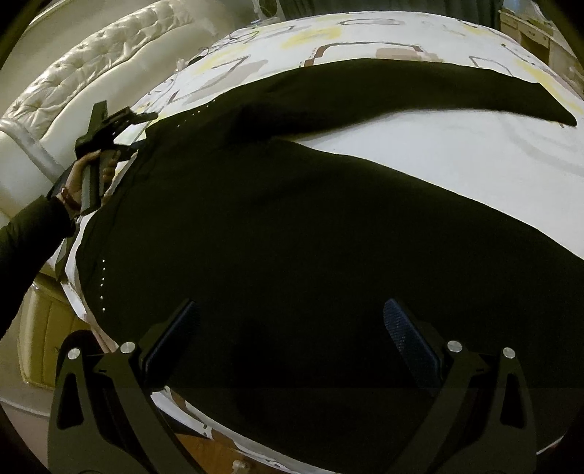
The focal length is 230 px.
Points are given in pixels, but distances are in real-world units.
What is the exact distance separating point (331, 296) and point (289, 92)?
242 mm

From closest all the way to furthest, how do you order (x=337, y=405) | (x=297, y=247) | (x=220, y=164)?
(x=337, y=405), (x=297, y=247), (x=220, y=164)

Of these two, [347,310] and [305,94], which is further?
[305,94]

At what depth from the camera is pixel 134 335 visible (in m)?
0.145

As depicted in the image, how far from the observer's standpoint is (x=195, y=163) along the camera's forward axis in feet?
0.728

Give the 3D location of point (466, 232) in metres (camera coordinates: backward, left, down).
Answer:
(-0.117, -0.119, -0.005)

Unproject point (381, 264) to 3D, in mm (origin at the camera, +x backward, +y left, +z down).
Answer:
(-130, -55, 15)

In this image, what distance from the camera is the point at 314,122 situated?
201mm

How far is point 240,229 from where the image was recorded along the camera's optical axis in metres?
0.161

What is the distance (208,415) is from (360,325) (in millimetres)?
117

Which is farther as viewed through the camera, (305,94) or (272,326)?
(305,94)

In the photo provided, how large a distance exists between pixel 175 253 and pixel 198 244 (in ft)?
0.084

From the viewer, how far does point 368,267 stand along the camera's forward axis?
0.132 meters

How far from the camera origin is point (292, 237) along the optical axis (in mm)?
148

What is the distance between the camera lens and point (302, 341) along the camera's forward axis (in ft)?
0.399

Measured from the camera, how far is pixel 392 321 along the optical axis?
10.1cm

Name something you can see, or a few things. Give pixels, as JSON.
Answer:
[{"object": "tufted cream headboard", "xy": [73, 83]}]

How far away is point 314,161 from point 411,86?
172 millimetres
